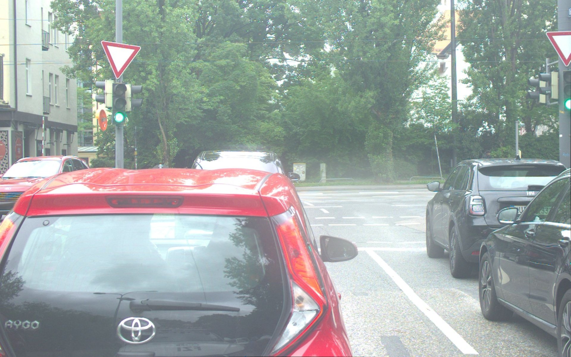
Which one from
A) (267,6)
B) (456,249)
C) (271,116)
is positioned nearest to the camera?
(456,249)

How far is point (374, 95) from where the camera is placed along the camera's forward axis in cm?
5127

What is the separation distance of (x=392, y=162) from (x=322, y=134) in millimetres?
7946

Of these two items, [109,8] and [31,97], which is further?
[31,97]

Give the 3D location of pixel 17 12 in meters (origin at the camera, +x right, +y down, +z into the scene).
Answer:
(-15.49, -9.38, 59.26)

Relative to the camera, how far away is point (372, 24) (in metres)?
53.2

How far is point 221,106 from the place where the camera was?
57839 mm

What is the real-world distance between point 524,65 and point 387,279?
48.6 meters

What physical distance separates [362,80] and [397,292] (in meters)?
40.7

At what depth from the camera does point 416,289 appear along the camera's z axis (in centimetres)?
1197

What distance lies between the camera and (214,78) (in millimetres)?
60067

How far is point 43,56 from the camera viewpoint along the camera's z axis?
64.4m

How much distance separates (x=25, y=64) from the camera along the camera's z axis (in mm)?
60418

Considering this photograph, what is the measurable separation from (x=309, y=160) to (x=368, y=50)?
11.5 metres

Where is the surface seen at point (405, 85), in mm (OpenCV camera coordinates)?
(6450, -4678, 53745)

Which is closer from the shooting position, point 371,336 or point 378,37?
point 371,336

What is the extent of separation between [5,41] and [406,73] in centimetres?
2343

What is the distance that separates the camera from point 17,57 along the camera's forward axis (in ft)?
195

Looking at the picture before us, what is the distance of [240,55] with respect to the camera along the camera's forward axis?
60.5 meters

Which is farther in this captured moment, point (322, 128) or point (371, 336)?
point (322, 128)

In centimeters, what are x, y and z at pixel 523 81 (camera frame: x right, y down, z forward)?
(1380, -530, 5853)

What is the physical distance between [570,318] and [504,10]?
55.9 meters

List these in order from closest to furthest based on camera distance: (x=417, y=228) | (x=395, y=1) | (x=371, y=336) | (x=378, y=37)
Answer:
(x=371, y=336) < (x=417, y=228) < (x=395, y=1) < (x=378, y=37)
